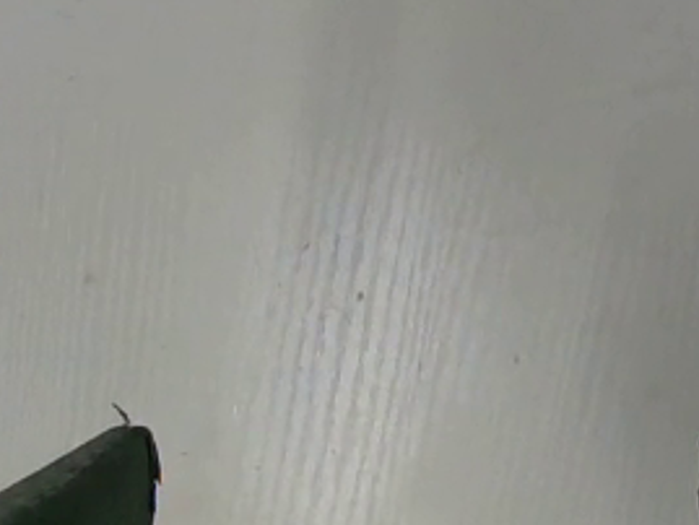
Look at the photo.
| range to point column 630, row 61 | 10 in. |
| depth reading for point column 391, row 307 | 11 in. |
| point column 315, row 55 observed depth | 11 in. |
| distance camera to point column 120, row 11 | 12 in. |
